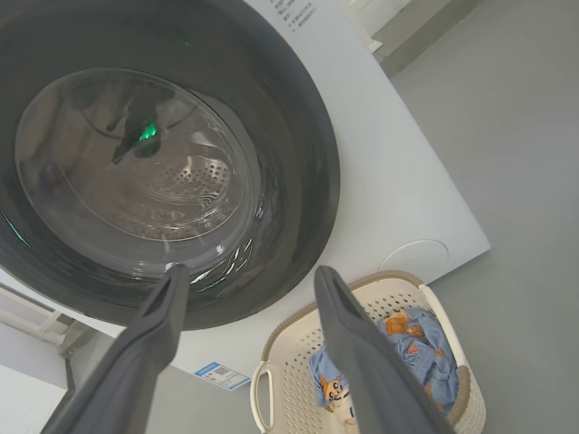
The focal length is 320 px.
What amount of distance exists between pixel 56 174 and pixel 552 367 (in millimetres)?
676

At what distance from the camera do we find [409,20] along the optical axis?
120.8 cm

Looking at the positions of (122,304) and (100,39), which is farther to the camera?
(122,304)

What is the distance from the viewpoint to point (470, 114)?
80.9cm

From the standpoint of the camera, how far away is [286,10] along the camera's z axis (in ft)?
1.058

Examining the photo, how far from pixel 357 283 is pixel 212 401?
52.2cm

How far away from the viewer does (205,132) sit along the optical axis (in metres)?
0.390

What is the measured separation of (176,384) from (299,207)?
0.792m

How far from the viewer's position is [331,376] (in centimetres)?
45.9

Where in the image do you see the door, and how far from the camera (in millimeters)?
(301,151), 351 millimeters

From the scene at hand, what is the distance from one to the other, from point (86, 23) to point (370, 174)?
343 millimetres

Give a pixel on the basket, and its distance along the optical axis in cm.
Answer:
(281, 391), 51.0 cm

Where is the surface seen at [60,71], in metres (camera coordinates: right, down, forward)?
(-0.226, -0.146, 0.296)

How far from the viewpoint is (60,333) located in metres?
1.628

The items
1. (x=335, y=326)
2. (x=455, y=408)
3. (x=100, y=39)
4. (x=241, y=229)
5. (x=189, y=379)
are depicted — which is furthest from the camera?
(x=189, y=379)

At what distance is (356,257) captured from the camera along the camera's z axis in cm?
50.6

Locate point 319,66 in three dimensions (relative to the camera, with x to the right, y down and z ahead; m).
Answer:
(0.029, -0.155, 0.353)

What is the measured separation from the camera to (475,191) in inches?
26.13

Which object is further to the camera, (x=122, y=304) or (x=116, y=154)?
(x=122, y=304)
